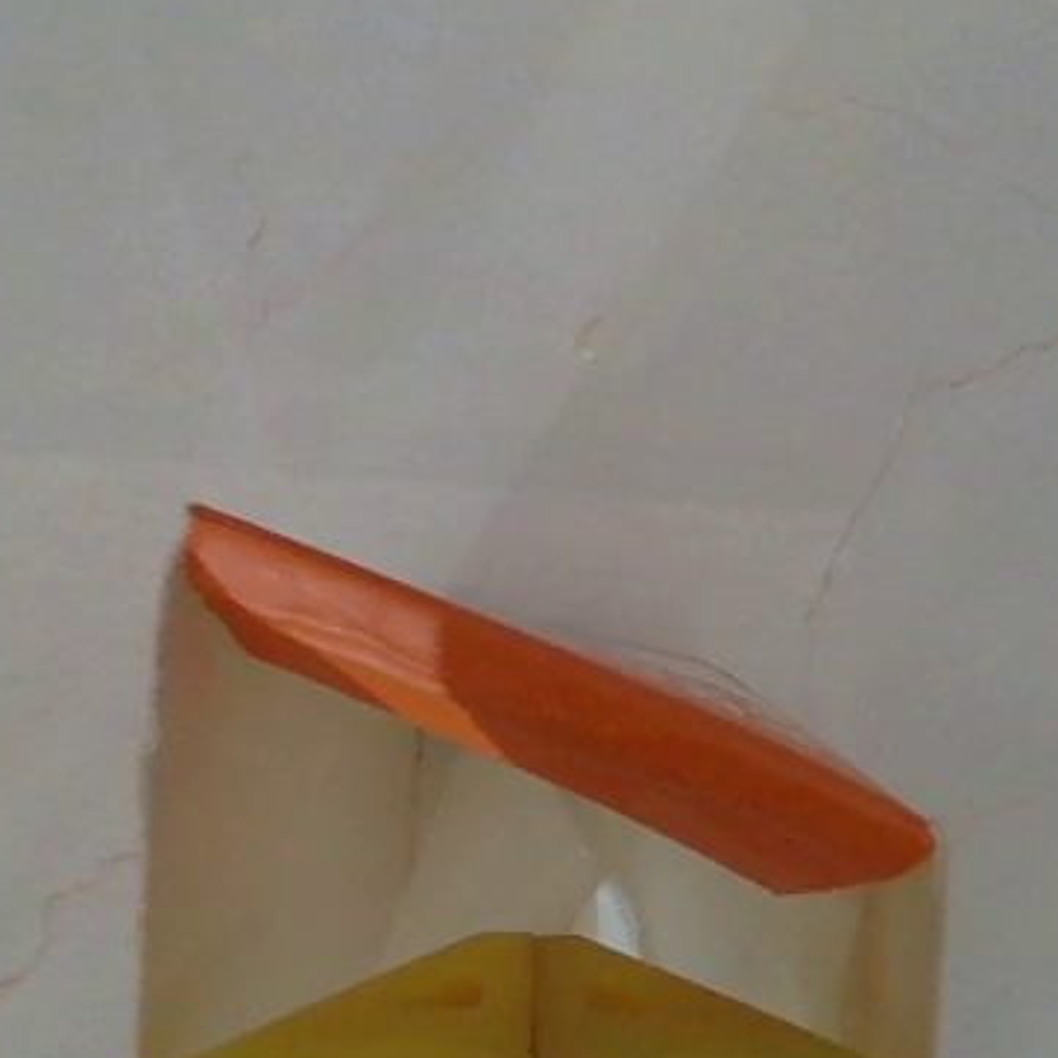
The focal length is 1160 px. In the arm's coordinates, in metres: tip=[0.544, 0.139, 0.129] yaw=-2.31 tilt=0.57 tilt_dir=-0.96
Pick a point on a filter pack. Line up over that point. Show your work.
Filter pack: pixel (558, 728)
Going straight down, the gripper lands at: (448, 824)
Gap right in the image: about -0.003 m
Gap up in the image: about 0.022 m
Image right, in the arm's axes = (cos(yaw), sin(yaw)) = (cos(-2.31), sin(-2.31)) = (-0.674, -0.739)
Image up, in the arm's axes = (-sin(yaw), cos(yaw)) = (0.739, -0.674)
Move = gap right * image right + gap up * image up = -0.003 * (-0.674, -0.739) + 0.022 * (0.739, -0.674) = (0.018, -0.013) m
Target = tip + move = (0.544, 0.139) + (0.018, -0.013) = (0.562, 0.126) m
Length of the move = sqrt(0.018^2 + (-0.013)^2) = 0.022 m
Already lined up (within 0.02 m)? 0.022 >= 0.02, so no
